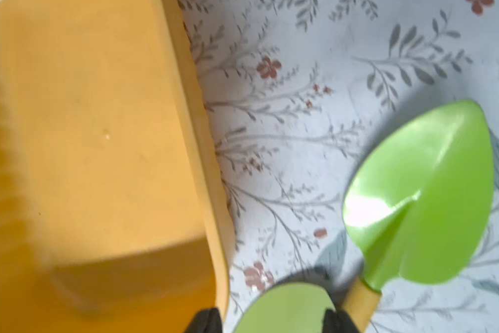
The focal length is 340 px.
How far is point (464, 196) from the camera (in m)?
0.190
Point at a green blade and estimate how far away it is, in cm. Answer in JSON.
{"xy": [416, 208], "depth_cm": 19.8}
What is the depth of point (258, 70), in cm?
21.6
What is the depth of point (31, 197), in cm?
23.4
